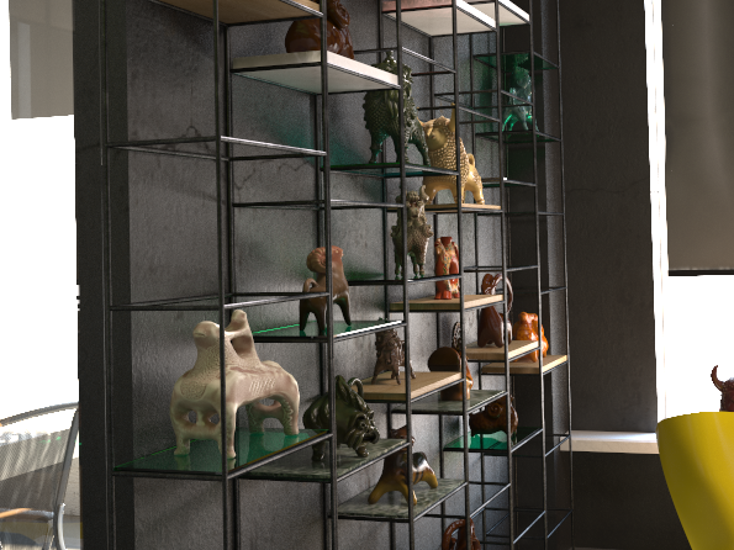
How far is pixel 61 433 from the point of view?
7.51ft

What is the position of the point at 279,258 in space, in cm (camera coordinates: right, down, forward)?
(-23, -5, 299)

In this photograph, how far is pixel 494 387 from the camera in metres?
4.80

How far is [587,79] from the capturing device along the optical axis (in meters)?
5.18

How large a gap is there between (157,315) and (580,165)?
10.4ft

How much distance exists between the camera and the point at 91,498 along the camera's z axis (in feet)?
7.80

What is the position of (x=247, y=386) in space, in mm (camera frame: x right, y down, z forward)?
(-255, 239, 2414)

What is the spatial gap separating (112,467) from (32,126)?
71cm

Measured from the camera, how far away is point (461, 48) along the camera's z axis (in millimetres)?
4456

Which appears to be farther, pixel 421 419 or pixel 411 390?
pixel 421 419

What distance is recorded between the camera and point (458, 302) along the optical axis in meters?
3.60

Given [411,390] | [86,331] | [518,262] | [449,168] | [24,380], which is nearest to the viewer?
[24,380]

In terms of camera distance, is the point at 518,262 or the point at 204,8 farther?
the point at 518,262

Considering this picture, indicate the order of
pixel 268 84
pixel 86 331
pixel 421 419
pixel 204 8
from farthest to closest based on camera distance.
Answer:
pixel 421 419 > pixel 268 84 > pixel 204 8 > pixel 86 331

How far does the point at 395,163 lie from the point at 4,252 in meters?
1.28

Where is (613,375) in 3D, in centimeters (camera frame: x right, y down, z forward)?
(118, 48, 519)

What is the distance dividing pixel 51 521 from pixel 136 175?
72 centimetres

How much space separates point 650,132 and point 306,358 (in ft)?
8.75

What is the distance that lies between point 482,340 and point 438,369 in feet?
1.76

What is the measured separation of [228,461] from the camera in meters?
2.33

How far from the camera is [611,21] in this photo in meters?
5.12

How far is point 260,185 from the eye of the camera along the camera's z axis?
114 inches

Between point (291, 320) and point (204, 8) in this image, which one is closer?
point (204, 8)
